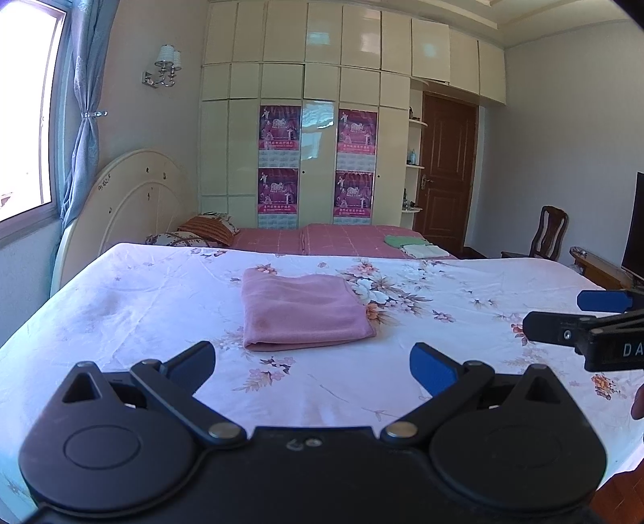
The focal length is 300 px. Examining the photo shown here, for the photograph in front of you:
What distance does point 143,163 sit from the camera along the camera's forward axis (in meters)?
1.437

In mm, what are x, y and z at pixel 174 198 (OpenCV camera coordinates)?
(-1018, -546, 1975)

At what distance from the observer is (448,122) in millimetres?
3073

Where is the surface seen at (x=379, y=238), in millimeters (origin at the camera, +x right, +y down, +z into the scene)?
(472, -255, 2139)

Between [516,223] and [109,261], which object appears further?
[516,223]

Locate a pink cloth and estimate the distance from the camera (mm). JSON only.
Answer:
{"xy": [300, 312], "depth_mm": 574}

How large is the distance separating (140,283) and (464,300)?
0.832m

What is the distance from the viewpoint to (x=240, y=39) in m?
2.152

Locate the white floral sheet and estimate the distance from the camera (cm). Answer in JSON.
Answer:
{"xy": [141, 306], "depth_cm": 58.9}

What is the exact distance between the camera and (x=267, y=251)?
191.9 cm

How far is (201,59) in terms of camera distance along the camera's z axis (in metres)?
2.151

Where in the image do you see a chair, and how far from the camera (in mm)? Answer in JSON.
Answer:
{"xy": [548, 238], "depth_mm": 2221}

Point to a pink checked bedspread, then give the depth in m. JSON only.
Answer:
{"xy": [342, 240], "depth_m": 2.055}

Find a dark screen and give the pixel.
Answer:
(634, 226)

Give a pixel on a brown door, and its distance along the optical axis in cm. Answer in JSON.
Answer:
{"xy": [447, 169], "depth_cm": 330.9}

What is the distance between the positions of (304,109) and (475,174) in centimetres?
234.9

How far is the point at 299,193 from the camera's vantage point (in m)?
2.845

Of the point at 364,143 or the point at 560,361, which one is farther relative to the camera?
the point at 364,143

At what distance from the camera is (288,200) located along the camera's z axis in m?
2.858

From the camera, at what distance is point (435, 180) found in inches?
131.95

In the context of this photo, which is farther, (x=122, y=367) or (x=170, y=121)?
(x=170, y=121)

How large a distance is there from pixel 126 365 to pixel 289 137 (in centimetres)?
264.3

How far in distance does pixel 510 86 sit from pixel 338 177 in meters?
2.403
